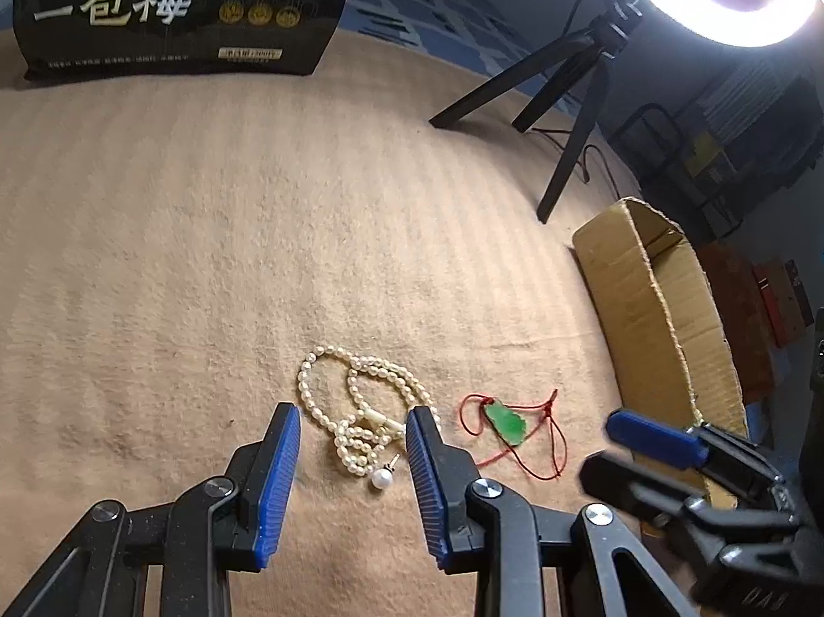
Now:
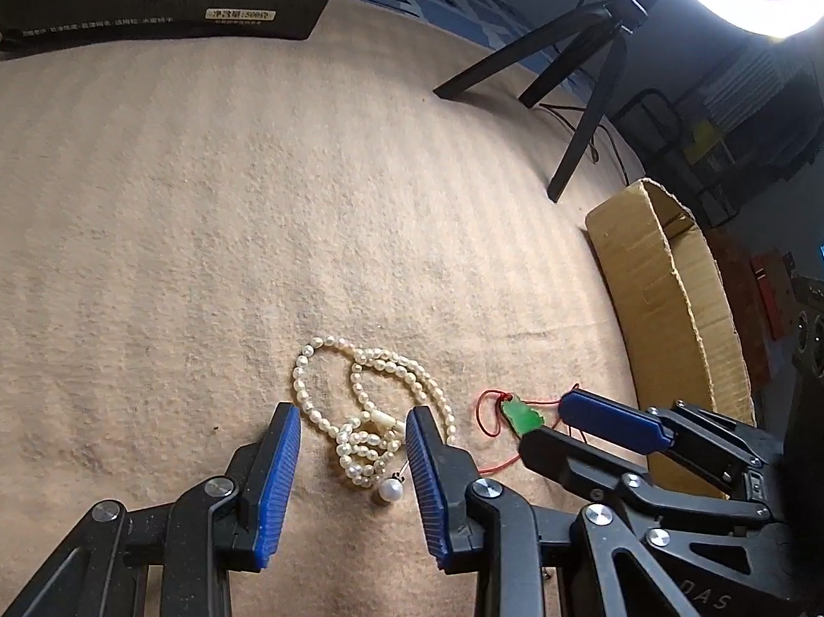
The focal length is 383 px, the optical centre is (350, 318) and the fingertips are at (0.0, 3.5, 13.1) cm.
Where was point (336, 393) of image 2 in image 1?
[335, 394]
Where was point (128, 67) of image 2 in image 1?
[149, 102]
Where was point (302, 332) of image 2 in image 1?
[306, 342]
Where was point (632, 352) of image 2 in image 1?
[617, 362]
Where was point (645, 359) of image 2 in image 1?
[629, 368]
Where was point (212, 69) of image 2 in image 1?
[226, 105]
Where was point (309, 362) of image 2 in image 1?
[312, 367]
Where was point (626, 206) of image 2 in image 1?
[609, 224]
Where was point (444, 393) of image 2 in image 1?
[431, 396]
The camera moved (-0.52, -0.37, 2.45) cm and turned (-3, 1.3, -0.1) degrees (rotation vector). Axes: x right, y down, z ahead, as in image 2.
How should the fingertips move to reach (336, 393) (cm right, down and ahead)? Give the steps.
Same point in image 1: (335, 394)
Lens distortion: small
Without the rotation = (335, 394) rotated by (3, -1.3, 0.1) degrees = (326, 373)
Shift in y = 373 - 393 = -20 px
Pixels from centre = 373 - 318 = 55 px
Depth = (focal length × move down - pixels from centre × move ahead) / shift = (383 × (-0.37) - 55 × 2.45) / (-20) = (-141.71 - 134.75) / (-20) = -276.46 / (-20) = 13.8 cm
Right of the camera = (x - centre x) × depth / focal length = (336 - 350) × 13.8 / 383 = -0.5 cm
Down from the camera = (y - centre y) × depth / focal length = (393 - 318) × 13.8 / 383 = 2.7 cm
Offset = (right, down, depth) - fingertips = (-0.5, 2.7, 13.8) - (0.0, 3.5, 13.1) = (-0.5, -0.8, 0.7) cm
If I closed now, would that point be between the fingertips? maybe
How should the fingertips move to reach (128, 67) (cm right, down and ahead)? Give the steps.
Same point in image 1: (149, 102)
Lens distortion: too large to triangulate
Depth by eye ≈ 15.9 cm
Right of the camera ≈ -12.9 cm
Down from the camera ≈ -14.6 cm
Offset = (right, down, depth) - fingertips = (-12.9, -14.6, 15.9) - (0.0, 3.5, 13.1) = (-12.9, -18.1, 2.8) cm
If I closed now, would that point be between the fingertips? no
